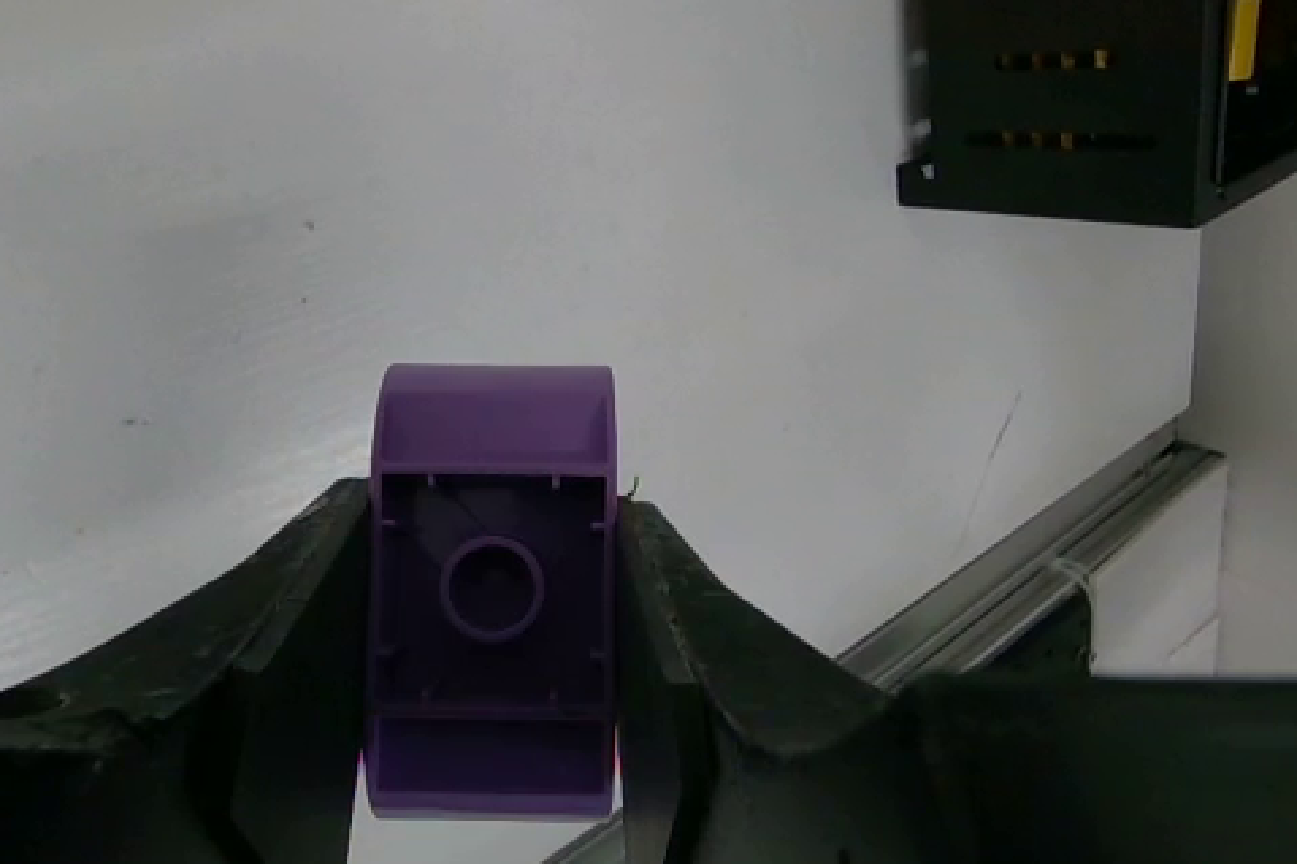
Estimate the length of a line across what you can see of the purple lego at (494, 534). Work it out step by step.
Physical size ~ 5.8 cm
Edge pixels: (489, 813), (497, 369)
Size in the image = sqrt((497 - 489)**2 + (813 - 369)**2) = 444 px
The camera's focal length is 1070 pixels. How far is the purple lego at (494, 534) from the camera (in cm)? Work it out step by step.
Depth = focal length * physical size / size in the image = 1070 * 5.8 / 444 = 14.0 cm
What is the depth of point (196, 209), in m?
0.303
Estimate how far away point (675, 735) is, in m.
0.075
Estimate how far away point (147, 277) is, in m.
0.298
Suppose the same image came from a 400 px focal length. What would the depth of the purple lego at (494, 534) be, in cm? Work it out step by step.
Depth = focal length * physical size / size in the image = 400 * 5.8 / 444 = 5.2 cm
